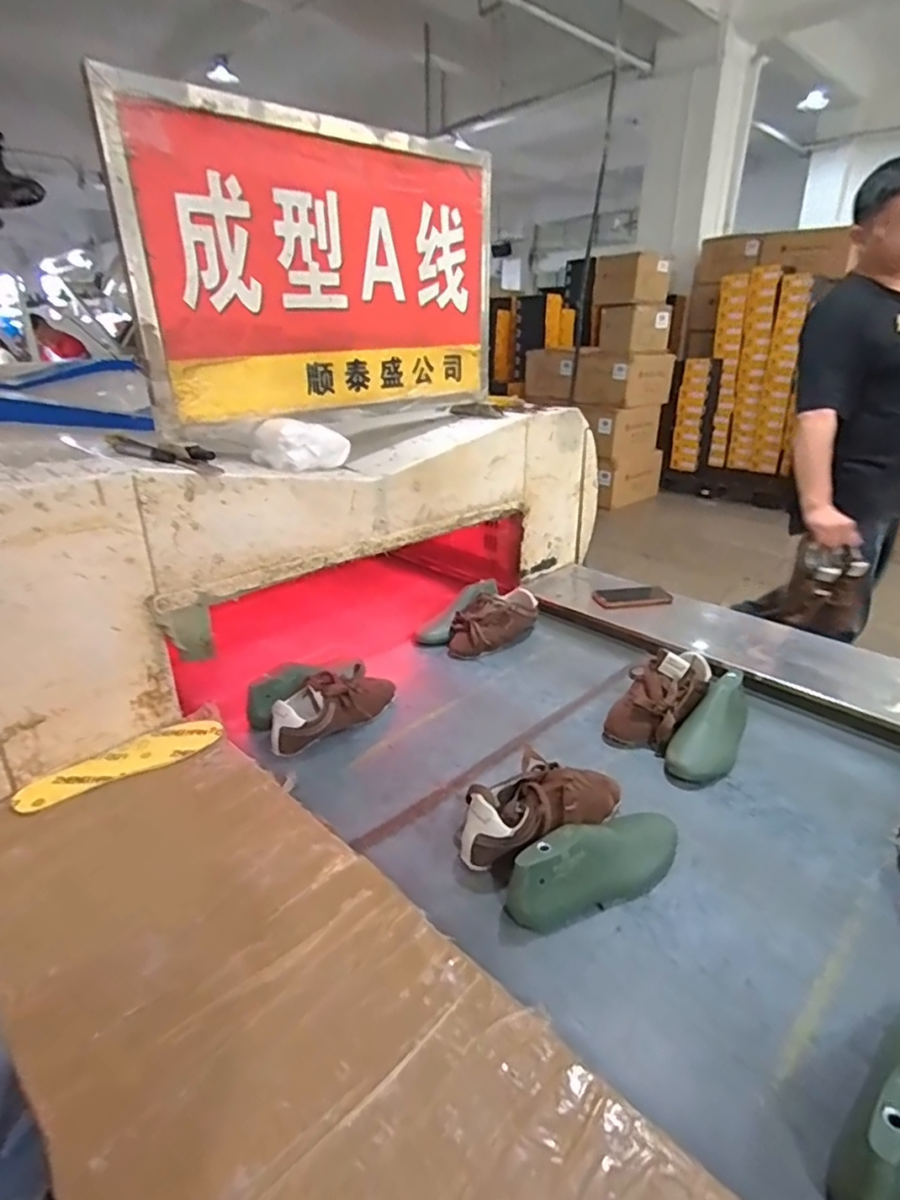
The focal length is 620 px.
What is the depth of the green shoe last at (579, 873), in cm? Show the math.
Edge pixels: (504, 901), (677, 831)
Physical size across the view ≈ 21.6 cm
Size in the image = √((677 - 504)² + (901 - 831)²) = 187 px
Depth = focal length · physical size / size in the image = 620 · 21.6 / 187 = 71.6 cm
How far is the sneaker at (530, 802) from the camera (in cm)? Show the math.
Edge pixels: (458, 855), (619, 787)
Physical size across the view ≈ 22.4 cm
Size in the image = √((619 - 458)² + (855 - 787)²) = 175 px
Depth = focal length · physical size / size in the image = 620 · 22.4 / 175 = 79.4 cm
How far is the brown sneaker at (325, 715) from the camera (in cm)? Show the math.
Edge pixels: (270, 739), (395, 684)
Physical size across the view ≈ 22.3 cm
Size in the image = √((395 - 270)² + (739 - 684)²) = 137 px
Depth = focal length · physical size / size in the image = 620 · 22.3 / 137 = 100.9 cm
